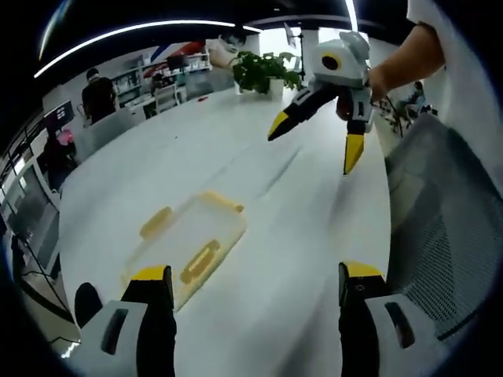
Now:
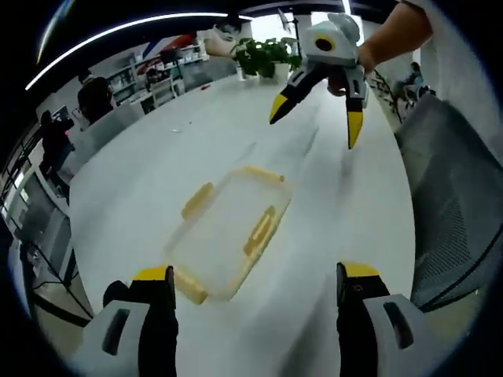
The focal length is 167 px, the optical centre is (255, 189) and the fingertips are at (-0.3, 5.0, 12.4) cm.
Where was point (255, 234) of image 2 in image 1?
[191, 266]
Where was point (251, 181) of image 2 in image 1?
[211, 206]
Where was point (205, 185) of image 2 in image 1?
[163, 209]
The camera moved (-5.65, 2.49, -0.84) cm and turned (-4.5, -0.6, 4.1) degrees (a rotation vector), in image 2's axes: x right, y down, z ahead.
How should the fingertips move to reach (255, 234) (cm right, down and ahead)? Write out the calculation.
In image 1: (191, 266)
Lens distortion: too large to triangulate
Estimated depth ≈ 15.8 cm
Right of the camera ≈ -0.1 cm
Down from the camera ≈ 4.4 cm
Offset = (right, down, depth) − fingertips = (-0.1, 4.4, 15.8) − (-0.3, 5.0, 12.4) = (0.2, -0.6, 3.4) cm
Between the fingers? no
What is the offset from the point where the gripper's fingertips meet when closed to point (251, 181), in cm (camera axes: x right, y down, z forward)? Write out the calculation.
In image 1: (211, 206)
Lens distortion: small
With the camera's turn undone = (211, 206) rotated by (4.5, 0.6, -4.1) degrees = (214, 196)
Shift in x = 214 − 251 = -37 px
Pixels from centre = 214 − 255 = -41 px
Depth = (focal length × move right − pixels from centre × move ahead) ÷ shift = (167 × (-5.65) − (-41) × (-0.84)) ÷ (-37) = (-943.55 − 34.44) ÷ (-37) = -977.99 ÷ (-37) = 26.4 cm
Right of the camera = (x − centre x) × depth ÷ focal length = (251 − 255) × 26.4 ÷ 167 = -0.6 cm
Down from the camera = (y − centre y) × depth ÷ focal length = (181 − 189) × 26.4 ÷ 167 = -1.3 cm
Offset = (right, down, depth) − fingertips = (-0.6, -1.3, 26.4) − (-0.3, 5.0, 12.4) = (-0.3, -6.3, 14.0) cm
Between the fingers? no
